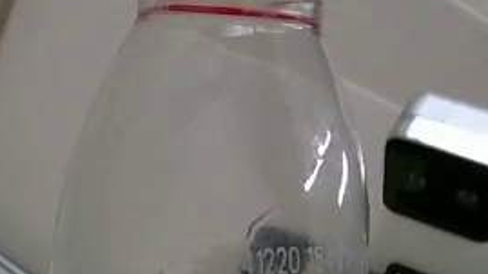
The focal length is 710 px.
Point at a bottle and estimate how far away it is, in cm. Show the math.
Pixel: (209, 273)
Edge pixels: (63, 192), (366, 230)
Size in pixels = √((366 - 63)² + (230 - 192)²) = 305 px
Actual size ≈ 4.3 cm
Depth = focal length × actual size / size in pixels = 710 × 4.3 / 305 = 10.0 cm
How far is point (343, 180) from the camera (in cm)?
9.7
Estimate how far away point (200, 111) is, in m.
0.09
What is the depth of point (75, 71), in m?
0.87
